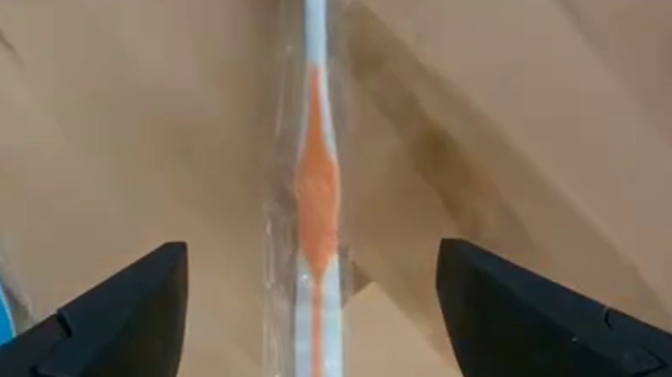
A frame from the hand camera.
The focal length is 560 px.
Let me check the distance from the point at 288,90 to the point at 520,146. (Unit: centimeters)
6.7 centimeters.
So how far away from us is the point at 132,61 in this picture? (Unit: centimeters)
15.0 centimeters.
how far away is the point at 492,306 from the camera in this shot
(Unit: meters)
0.091 meters.
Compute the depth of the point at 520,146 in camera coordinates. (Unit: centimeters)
16.4 centimeters.
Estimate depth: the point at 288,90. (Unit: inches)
6.1 inches.
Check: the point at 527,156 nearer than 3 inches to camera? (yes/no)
No.
